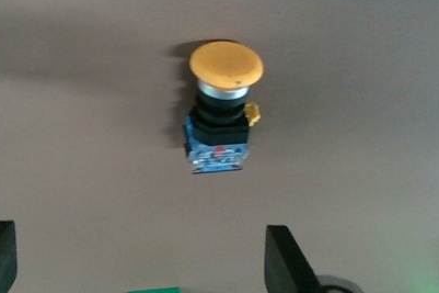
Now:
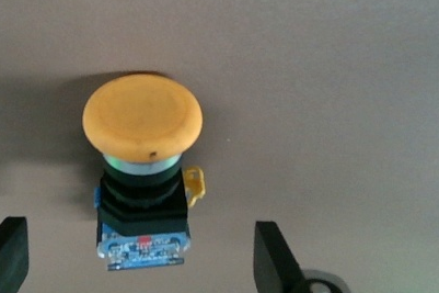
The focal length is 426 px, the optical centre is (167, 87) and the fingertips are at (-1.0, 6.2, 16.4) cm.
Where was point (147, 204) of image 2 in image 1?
[225, 122]
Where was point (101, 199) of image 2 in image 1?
[192, 119]
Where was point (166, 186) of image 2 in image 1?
[238, 109]
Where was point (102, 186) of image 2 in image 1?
[194, 109]
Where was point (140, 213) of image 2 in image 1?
[220, 127]
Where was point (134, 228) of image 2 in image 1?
[215, 139]
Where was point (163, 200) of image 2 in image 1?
[235, 119]
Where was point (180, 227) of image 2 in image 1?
[244, 140]
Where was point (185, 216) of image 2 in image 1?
[247, 132]
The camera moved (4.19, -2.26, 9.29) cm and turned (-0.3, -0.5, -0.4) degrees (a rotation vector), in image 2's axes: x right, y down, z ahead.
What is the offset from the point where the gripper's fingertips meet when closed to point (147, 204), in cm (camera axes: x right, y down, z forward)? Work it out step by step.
Match in image 1: (225, 122)
Lens distortion: small
With the camera's turn undone = (225, 122) rotated by (0.3, 0.5, 0.4) degrees = (229, 120)
Shift in y = 120 - 204 = -84 px
Pixels from centre = 120 - 87 = 33 px
Depth = (focal length * move down - pixels from centre * move ahead) / shift = (426 * (-2.26) - 33 * 9.29) / (-84) = (-962.76 - 306.57) / (-84) = -1269.33 / (-84) = 15.1 cm
Right of the camera = (x - centre x) * depth / focal length = (147 - 167) * 15.1 / 426 = -0.7 cm
Down from the camera = (y - centre y) * depth / focal length = (204 - 87) * 15.1 / 426 = 4.1 cm
Offset = (right, down, depth) - fingertips = (-0.7, 4.1, 15.1) - (-1.0, 6.2, 16.4) = (0.3, -2.1, -1.3) cm
If I closed now, would that point be between the fingertips? no
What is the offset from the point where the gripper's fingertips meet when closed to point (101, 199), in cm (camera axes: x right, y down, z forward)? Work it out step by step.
Match in image 1: (192, 119)
Lens distortion: small
With the camera's turn undone = (192, 119) rotated by (0.3, 0.5, 0.4) degrees = (196, 117)
Shift in x = 196 - 101 = 95 px
Pixels from centre = 196 - 167 = 29 px
Depth = (focal length * move right - pixels from centre * move ahead) / shift = (426 * 4.19 - 29 * 9.29) / 95 = (1784.94 - 269.41) / 95 = 1515.53 / 95 = 16.0 cm
Right of the camera = (x - centre x) * depth / focal length = (101 - 167) * 16.0 / 426 = -2.5 cm
Down from the camera = (y - centre y) * depth / focal length = (199 - 87) * 16.0 / 426 = 4.2 cm
Offset = (right, down, depth) - fingertips = (-2.5, 4.2, 16.0) - (-1.0, 6.2, 16.4) = (-1.5, -2.0, -0.4) cm
If I closed now, would that point be between the fingertips? no
